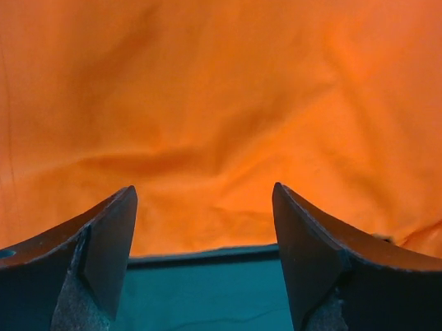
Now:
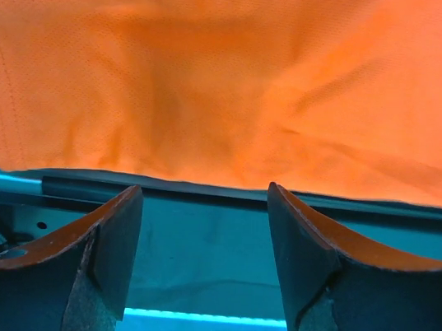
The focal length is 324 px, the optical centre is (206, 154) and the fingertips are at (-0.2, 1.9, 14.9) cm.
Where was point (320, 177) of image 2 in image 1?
[241, 235]
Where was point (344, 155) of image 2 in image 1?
[253, 219]
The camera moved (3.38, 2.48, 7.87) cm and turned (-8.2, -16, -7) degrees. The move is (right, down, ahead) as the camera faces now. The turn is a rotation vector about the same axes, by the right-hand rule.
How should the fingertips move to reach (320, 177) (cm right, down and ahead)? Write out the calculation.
Same point in image 1: (241, 235)
Lens distortion: small
With the camera's turn undone = (241, 235) rotated by (8.2, 16, 7) degrees = (327, 200)
Disparity in y = 200 - 177 = 23 px
Pixels from centre = 200 - 154 = 46 px
Depth = (focal length × move down - pixels from centre × move ahead) / disparity = (324 × 2.48 - 46 × 7.87) / 23 = (803.52 - 362.02) / 23 = 441.5 / 23 = 19.2 cm
Right of the camera = (x - centre x) × depth / focal length = (320 - 206) × 19.2 / 324 = 6.8 cm
Down from the camera = (y - centre y) × depth / focal length = (177 - 154) × 19.2 / 324 = 1.4 cm
Offset = (right, down, depth) - fingertips = (6.8, 1.4, 19.2) - (-0.2, 1.9, 14.9) = (7.0, -0.5, 4.3) cm
If I closed now, would that point be between the fingertips? no
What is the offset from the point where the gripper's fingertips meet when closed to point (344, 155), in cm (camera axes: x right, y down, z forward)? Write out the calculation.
Same point in image 1: (253, 219)
Lens distortion: small
With the camera's turn undone = (253, 219) rotated by (8.2, 16, 7) degrees = (344, 186)
Disparity in y = 186 - 155 = 31 px
Pixels from centre = 186 - 154 = 32 px
Depth = (focal length × move down - pixels from centre × move ahead) / disparity = (324 × 2.48 - 32 × 7.87) / 31 = (803.52 - 251.84) / 31 = 551.68 / 31 = 17.8 cm
Right of the camera = (x - centre x) × depth / focal length = (344 - 206) × 17.8 / 324 = 7.6 cm
Down from the camera = (y - centre y) × depth / focal length = (155 - 154) × 17.8 / 324 = 0.1 cm
Offset = (right, down, depth) - fingertips = (7.6, 0.1, 17.8) - (-0.2, 1.9, 14.9) = (7.8, -1.8, 2.9) cm
If I closed now, would that point be between the fingertips? no
